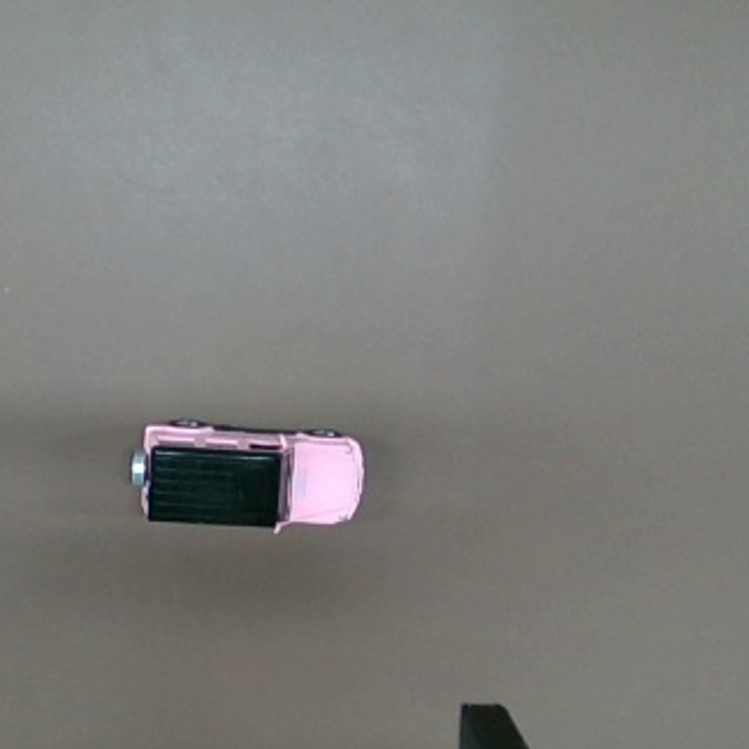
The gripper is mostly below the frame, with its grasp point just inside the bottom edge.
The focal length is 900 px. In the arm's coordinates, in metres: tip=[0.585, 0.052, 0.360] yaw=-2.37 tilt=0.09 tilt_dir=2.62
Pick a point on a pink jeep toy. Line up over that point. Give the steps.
Pink jeep toy: pixel (195, 471)
Going straight down, the gripper lands at: (220, 381)
Gap right in the picture ≈ -0.014 m
Gap up in the picture ≈ -0.041 m
Picture right, in the arm's axes = (cos(yaw), sin(yaw)) = (cos(-2.37), sin(-2.37)) = (-0.717, -0.697)
Picture up, in the arm's axes = (-sin(yaw), cos(yaw)) = (0.697, -0.717)
Move = gap right × picture right + gap up × picture up = -0.014 × (-0.717, -0.697) + (-0.041) × (0.697, -0.717) = (-0.019, 0.039) m
Goal = tip + move = (0.585, 0.052) + (-0.019, 0.039) = (0.566, 0.091) m
Length of the move = √((-0.019)² + 0.039²) = 0.043 m
Lined up to begin with (within 0.02 m)? 0.043 ≥ 0.02, so no
